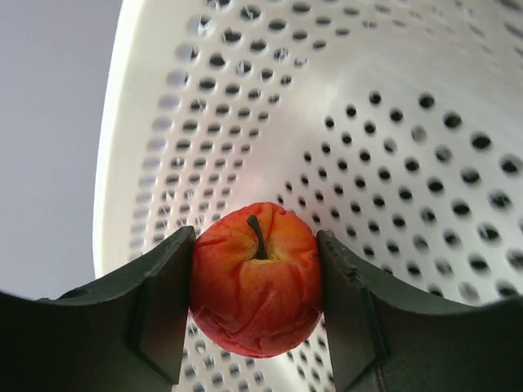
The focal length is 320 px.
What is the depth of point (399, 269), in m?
0.132
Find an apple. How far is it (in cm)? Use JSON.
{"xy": [255, 301], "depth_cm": 10.9}
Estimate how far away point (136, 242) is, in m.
0.177
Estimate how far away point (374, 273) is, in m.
0.093
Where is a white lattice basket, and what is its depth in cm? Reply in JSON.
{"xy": [368, 116], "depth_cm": 13.0}
